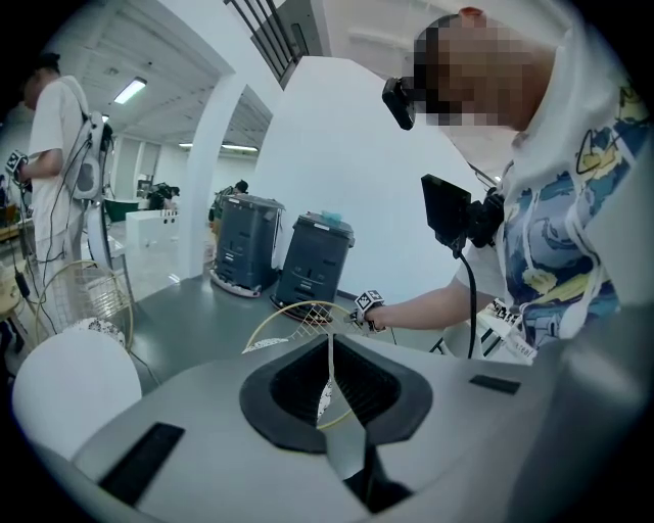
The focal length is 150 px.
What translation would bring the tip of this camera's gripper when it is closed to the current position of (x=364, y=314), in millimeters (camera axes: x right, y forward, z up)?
(124, 450, -154)

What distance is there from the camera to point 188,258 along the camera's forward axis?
54.63 inches

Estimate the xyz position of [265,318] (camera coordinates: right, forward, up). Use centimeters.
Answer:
(-64.9, 142.8, -58.9)

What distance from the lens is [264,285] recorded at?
5.937 feet

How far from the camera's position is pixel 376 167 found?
6.053ft

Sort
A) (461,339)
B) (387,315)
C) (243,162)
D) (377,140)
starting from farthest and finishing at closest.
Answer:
(243,162), (377,140), (461,339), (387,315)

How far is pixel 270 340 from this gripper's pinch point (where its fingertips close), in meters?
0.736

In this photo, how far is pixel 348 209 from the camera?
2.033 meters

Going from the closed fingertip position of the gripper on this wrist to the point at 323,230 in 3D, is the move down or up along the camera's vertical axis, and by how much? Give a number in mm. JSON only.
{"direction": "up", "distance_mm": 312}

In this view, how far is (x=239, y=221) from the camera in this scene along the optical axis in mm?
1398

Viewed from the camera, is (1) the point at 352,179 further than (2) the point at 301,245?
Yes

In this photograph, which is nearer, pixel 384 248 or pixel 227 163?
pixel 384 248

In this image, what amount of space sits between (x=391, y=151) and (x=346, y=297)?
2231 millimetres

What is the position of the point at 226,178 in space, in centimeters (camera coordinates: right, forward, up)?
(-378.4, 463.3, 299.7)

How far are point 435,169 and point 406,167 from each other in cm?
46.1

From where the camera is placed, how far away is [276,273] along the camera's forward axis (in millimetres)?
2045

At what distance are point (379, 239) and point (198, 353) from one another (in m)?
2.310

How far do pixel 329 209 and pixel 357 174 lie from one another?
0.616 metres

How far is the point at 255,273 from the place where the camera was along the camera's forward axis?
1.605 meters

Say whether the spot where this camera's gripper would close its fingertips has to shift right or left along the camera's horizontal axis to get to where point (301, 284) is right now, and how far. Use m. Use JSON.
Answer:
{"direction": "left", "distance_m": 0.279}

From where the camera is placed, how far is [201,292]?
1372 millimetres

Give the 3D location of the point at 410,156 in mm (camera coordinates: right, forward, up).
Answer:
(1112, 1749, 1426)

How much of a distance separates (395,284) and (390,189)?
4.564 feet

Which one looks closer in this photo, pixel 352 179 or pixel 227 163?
pixel 352 179

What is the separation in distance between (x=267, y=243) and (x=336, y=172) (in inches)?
51.60

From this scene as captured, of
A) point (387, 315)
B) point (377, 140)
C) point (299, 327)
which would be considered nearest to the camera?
point (387, 315)

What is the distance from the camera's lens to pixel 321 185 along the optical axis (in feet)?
6.489
